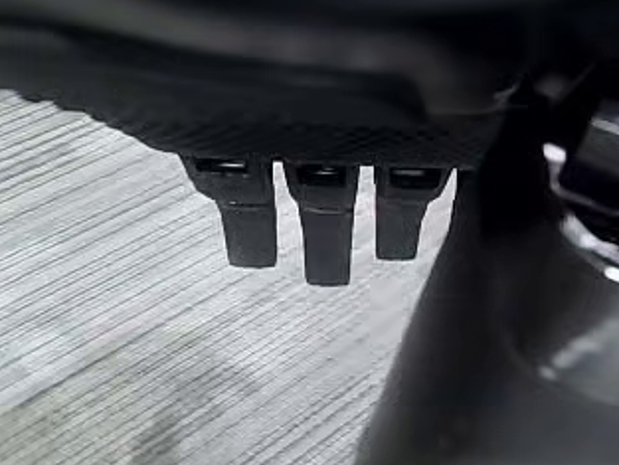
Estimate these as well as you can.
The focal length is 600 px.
1. Compute the depth of the spot at x=349, y=351 in camera coordinates.
A) 61cm
B) 88cm
C) 43cm
A)
2. The spot at x=542, y=88 nearer to the lens than the spot at x=42, y=208?
A) No
B) Yes
B)
3. how far away is the spot at x=99, y=240 from the camera in this shot
A) 18cm
B) 10cm
C) 32cm
D) 59cm
D)
4. Give the depth of the spot at x=62, y=185 relative to the camera.
A) 59cm
B) 28cm
A)
5. How far is the spot at x=349, y=351 from the spot at x=542, y=88?
A) 27cm
B) 57cm
C) 13cm
B)
6. What distance is the spot at x=220, y=402 from the camera at?
A) 58cm
B) 111cm
A)
